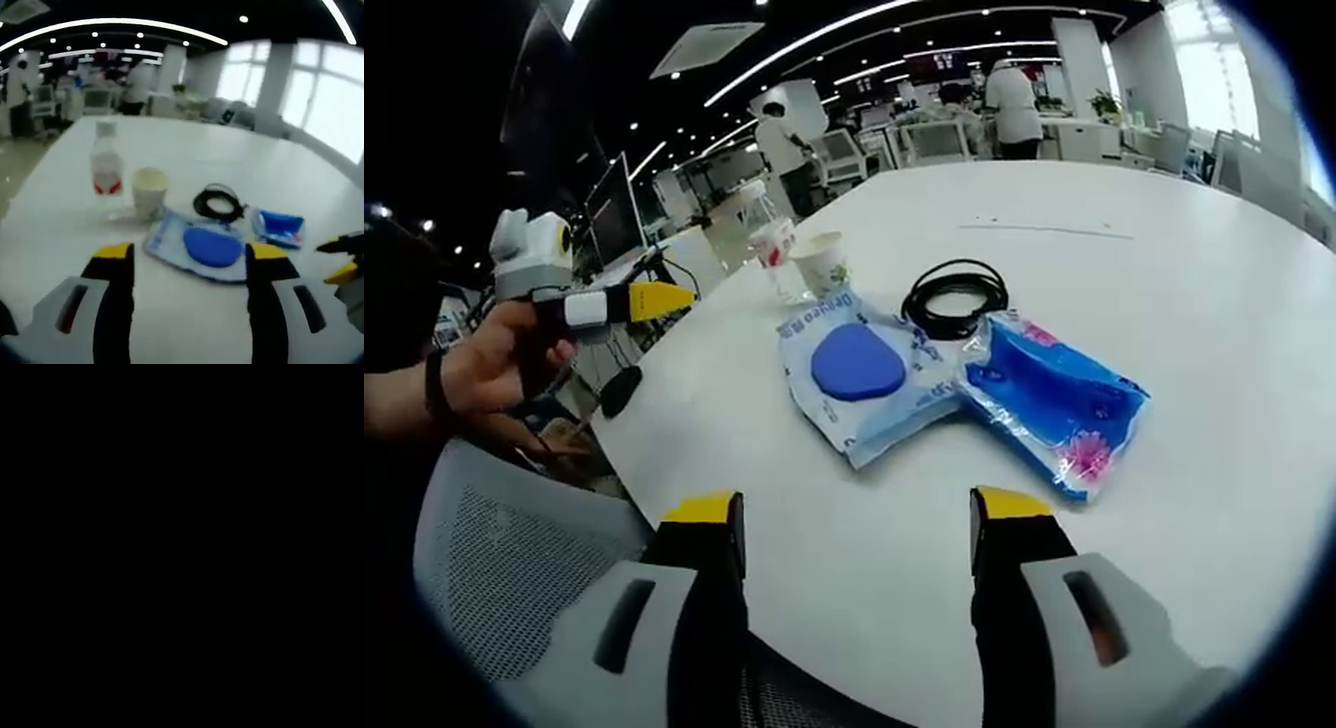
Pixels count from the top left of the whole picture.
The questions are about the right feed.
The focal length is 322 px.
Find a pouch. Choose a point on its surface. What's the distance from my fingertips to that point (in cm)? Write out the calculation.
Where the fingertips would meet: pixel (881, 490), depth ≈ 12.8 cm
Pouch: pixel (858, 372), depth ≈ 27.8 cm
Forward = object depth − fingertip depth = 27.8 − 12.8 = 15.0 cm
Right of the fingertips ≈ -0.8 cm
Down from the fingertips ≈ -4.4 cm
Distance = √(forward² + right² + down²) = √(15.0² + (-0.8)² + (-4.4)²) = 15.7 cm
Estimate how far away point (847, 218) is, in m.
0.68
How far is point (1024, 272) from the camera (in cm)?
33.1
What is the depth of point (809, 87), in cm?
430.9
